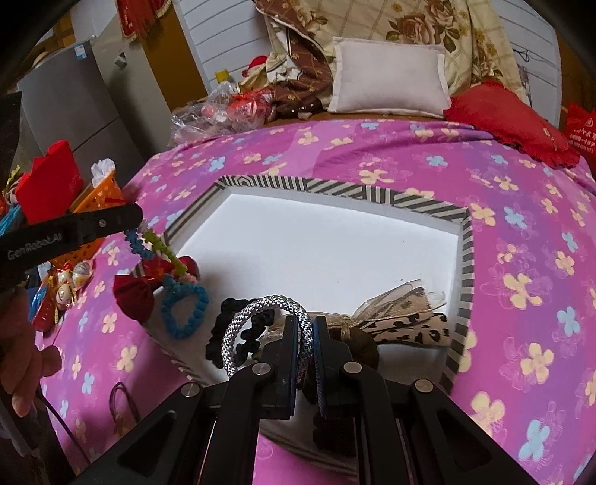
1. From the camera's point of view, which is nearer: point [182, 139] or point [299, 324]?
Point [299, 324]
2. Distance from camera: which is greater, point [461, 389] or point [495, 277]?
Point [495, 277]
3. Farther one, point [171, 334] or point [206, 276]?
Point [206, 276]
